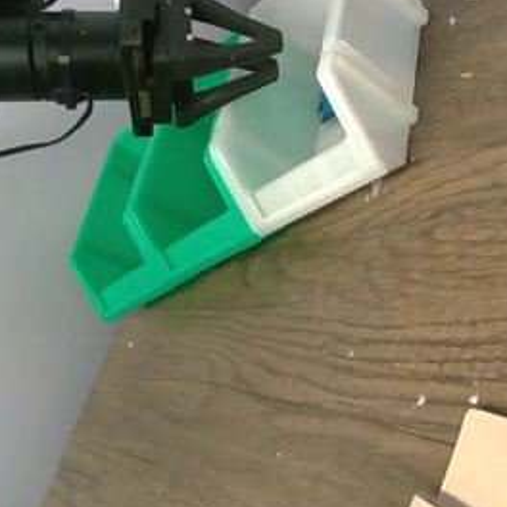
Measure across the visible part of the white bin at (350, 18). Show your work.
True span ≈ 17.7 cm
Edge pixels: (215, 166), (422, 7)
Span in the image = √((422 − 215)² + (166 − 7)²) = 261 px
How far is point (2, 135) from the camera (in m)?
0.740
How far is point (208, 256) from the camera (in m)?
0.548
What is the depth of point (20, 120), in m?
0.750
